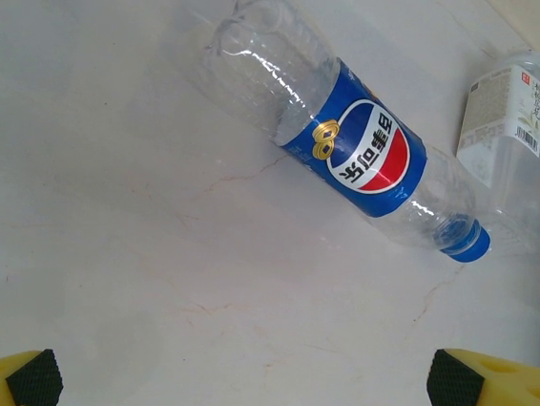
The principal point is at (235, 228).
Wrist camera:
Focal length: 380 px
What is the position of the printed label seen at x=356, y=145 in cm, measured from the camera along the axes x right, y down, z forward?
6.4, -4.4, 19.8
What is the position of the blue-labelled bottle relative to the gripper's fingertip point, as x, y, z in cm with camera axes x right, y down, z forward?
1.4, -11.3, 8.9
